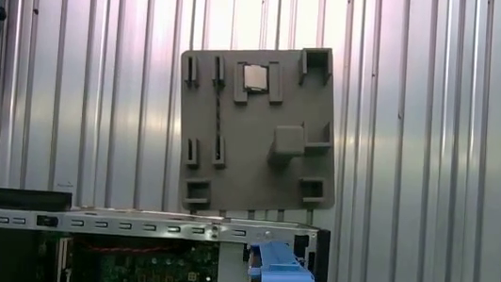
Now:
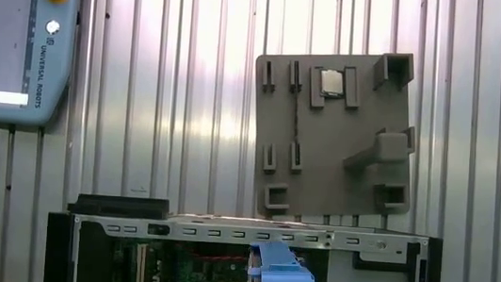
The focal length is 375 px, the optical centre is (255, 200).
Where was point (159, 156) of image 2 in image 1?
[86, 151]
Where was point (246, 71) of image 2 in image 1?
[172, 66]
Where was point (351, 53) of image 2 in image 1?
[277, 48]
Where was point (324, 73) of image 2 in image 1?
[247, 68]
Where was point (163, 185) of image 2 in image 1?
[90, 180]
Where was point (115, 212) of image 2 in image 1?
[9, 205]
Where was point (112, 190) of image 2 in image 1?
[39, 184]
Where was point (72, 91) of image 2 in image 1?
[0, 85]
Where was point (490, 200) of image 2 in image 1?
[416, 195]
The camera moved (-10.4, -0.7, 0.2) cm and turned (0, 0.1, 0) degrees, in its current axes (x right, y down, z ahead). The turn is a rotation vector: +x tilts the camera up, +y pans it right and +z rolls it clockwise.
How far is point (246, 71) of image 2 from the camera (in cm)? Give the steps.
Same point in image 1: (172, 66)
Lens distortion: small
Corrected for the turn = (172, 66) rotated by (0, -0.1, 0) degrees = (171, 66)
Parallax in x = 171 - 246 = -75 px
Pixels from centre = 171 - 255 = -84 px
Depth = (focal length * move right - pixels from centre * move ahead) / parallax = (375 * (-10.4) - (-84) * 0.2) / (-75) = (-3900 - (-16.8)) / (-75) = -3883.2 / (-75) = 51.8 cm
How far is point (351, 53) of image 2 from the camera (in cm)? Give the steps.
Same point in image 1: (277, 48)
Lens distortion: small
Corrected for the turn = (277, 48) rotated by (0, -0.1, 0) degrees = (276, 48)
Parallax in x = 276 - 351 = -75 px
Pixels from centre = 276 - 255 = 21 px
Depth = (focal length * move right - pixels from centre * move ahead) / parallax = (375 * (-10.4) - 21 * 0.2) / (-75) = (-3900 - 4.2) / (-75) = -3904.2 / (-75) = 52.1 cm
